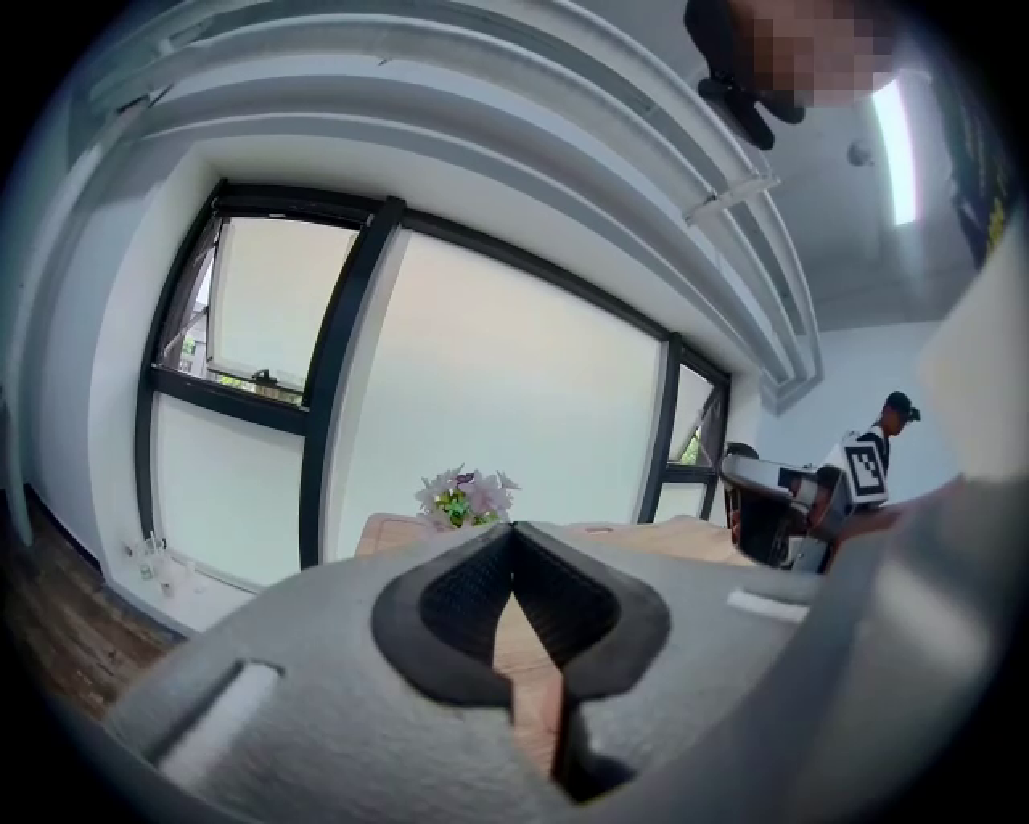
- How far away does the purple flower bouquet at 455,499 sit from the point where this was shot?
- About 41.8 centimetres
